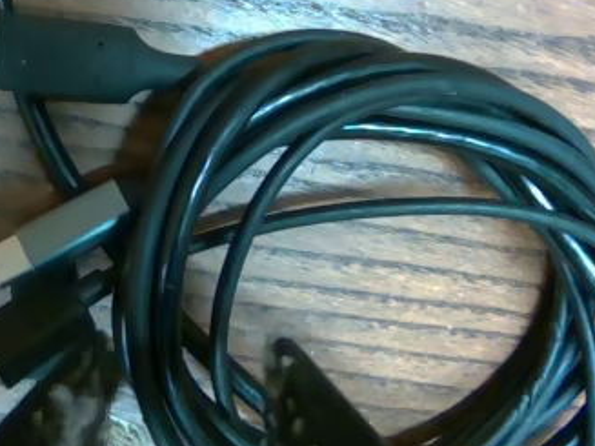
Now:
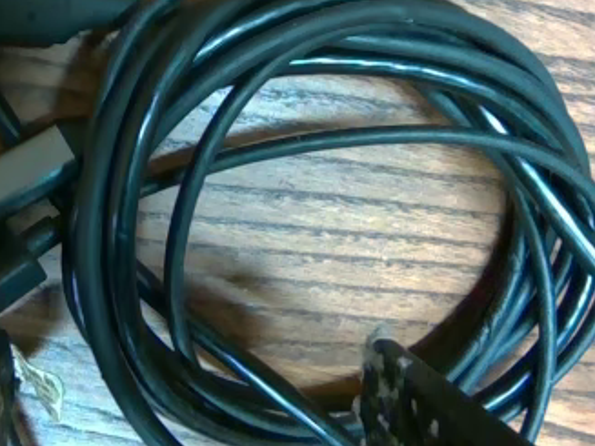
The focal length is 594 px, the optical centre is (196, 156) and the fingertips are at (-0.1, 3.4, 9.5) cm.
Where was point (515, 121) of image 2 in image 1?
[557, 192]
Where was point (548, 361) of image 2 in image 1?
out of view
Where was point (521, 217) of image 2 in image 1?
[564, 287]
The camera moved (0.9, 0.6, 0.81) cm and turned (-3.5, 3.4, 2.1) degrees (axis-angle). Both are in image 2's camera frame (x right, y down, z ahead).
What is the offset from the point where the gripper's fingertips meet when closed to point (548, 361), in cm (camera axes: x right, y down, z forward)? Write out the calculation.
Same point in image 1: out of view, so can't triangulate
Depth by eye: about 13.4 cm
Right of the camera: about 8.1 cm
Down from the camera: about 4.7 cm
Offset = (right, down, depth) - fingertips = (8.1, 4.7, 13.4) - (-0.1, 3.4, 9.5) = (8.2, 1.3, 3.9) cm
Between the fingers? no
